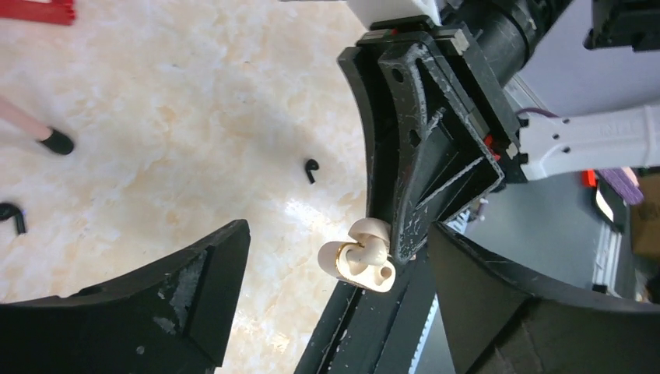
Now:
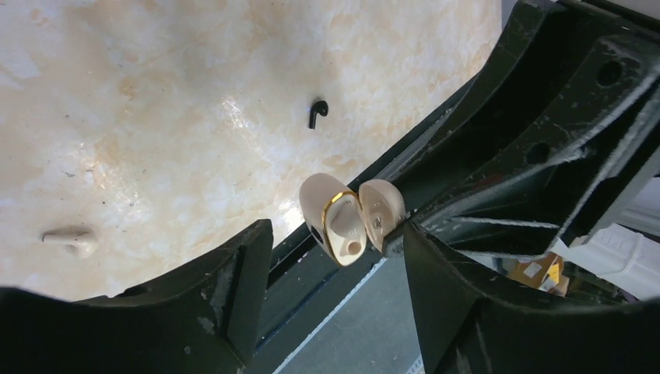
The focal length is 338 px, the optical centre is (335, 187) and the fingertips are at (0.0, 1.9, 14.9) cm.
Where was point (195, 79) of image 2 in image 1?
[212, 191]
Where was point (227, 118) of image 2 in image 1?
[246, 206]
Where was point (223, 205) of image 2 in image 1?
[273, 270]
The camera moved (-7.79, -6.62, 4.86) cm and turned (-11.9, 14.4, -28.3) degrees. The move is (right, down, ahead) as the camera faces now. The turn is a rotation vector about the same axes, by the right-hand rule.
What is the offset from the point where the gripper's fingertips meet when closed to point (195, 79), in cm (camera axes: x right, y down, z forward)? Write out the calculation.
Same point in image 1: (212, 191)
Lens distortion: small
Without the rotation = (212, 191) rotated by (11.9, -14.4, 28.3) degrees = (134, 25)
Disparity in x = 134 - 195 = -61 px
Pixels from centre = 134 - 335 = -201 px
Depth = (focal length * move right - pixels from centre * move ahead) / disparity = (338 * (-7.79) - (-201) * 4.86) / (-61) = (-2633.02 - (-976.86)) / (-61) = -1656.16 / (-61) = 27.2 cm
Right of the camera = (x - centre x) * depth / focal length = (195 - 335) * 27.2 / 338 = -11.3 cm
Down from the camera = (y - centre y) * depth / focal length = (79 - 187) * 27.2 / 338 = -8.7 cm
Offset = (right, down, depth) - fingertips = (-11.3, -8.7, 27.2) - (0.0, 1.9, 14.9) = (-11.3, -10.6, 12.3) cm
If I closed now, would that point be between the fingertips? no
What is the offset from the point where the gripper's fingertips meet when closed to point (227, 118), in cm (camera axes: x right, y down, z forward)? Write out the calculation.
Same point in image 1: (246, 206)
Lens distortion: small
Without the rotation = (246, 206) rotated by (11.9, -14.4, 28.3) degrees = (167, 63)
Disparity in x = 167 - 227 = -60 px
Pixels from centre = 167 - 335 = -168 px
Depth = (focal length * move right - pixels from centre * move ahead) / disparity = (338 * (-7.79) - (-168) * 4.86) / (-60) = (-2633.02 - (-816.48)) / (-60) = -1816.54 / (-60) = 30.3 cm
Right of the camera = (x - centre x) * depth / focal length = (227 - 335) * 30.3 / 338 = -9.7 cm
Down from the camera = (y - centre y) * depth / focal length = (118 - 187) * 30.3 / 338 = -6.2 cm
Offset = (right, down, depth) - fingertips = (-9.7, -6.2, 30.3) - (0.0, 1.9, 14.9) = (-9.7, -8.1, 15.4) cm
If I closed now, would that point be between the fingertips? no
